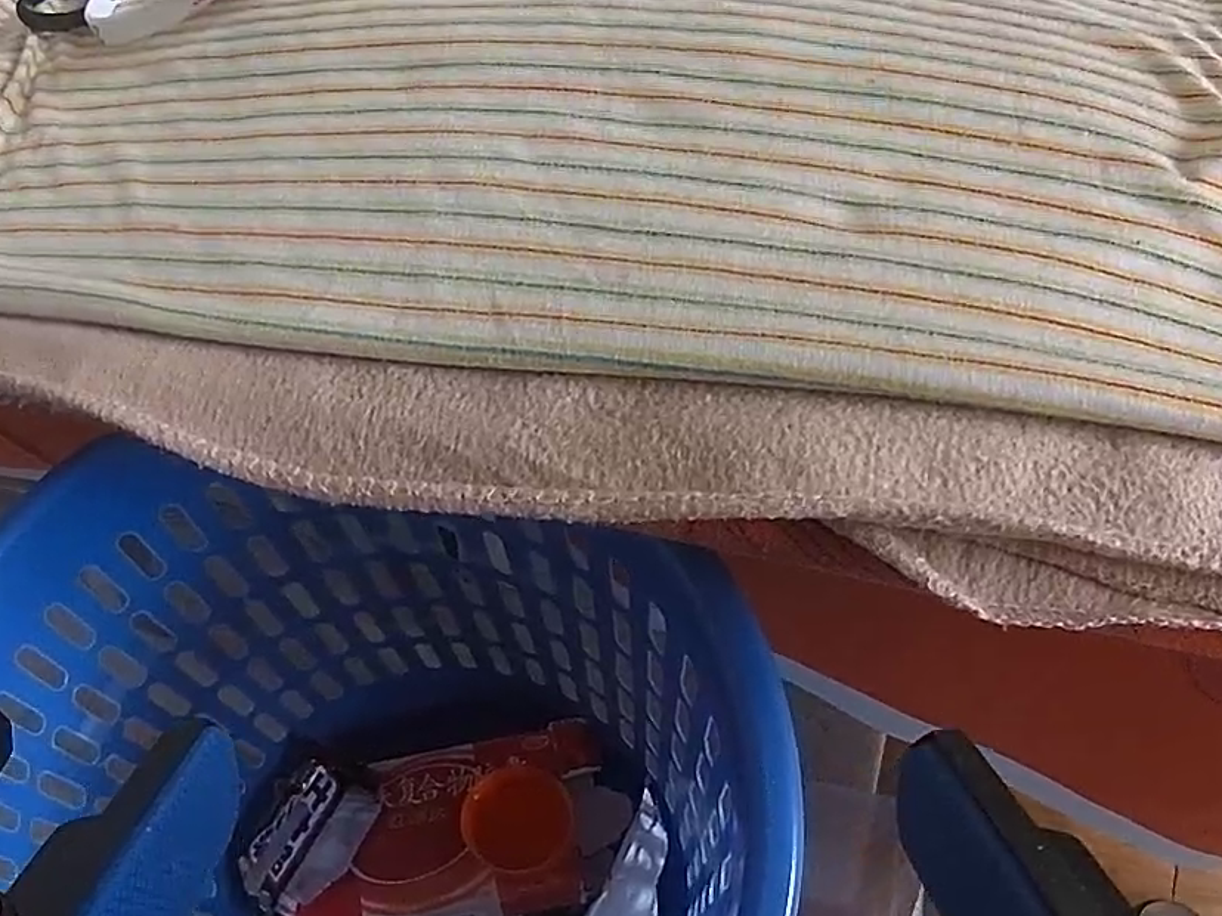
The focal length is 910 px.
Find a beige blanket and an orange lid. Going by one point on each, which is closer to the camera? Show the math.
Beige blanket: pixel (1049, 523), depth ≈ 13.8 cm
Orange lid: pixel (516, 811), depth ≈ 35.7 cm
Comparison: 13.8 < 35.7
Answer: beige blanket
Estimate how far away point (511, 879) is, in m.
0.350
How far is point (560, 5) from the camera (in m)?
0.225
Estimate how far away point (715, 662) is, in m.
0.199
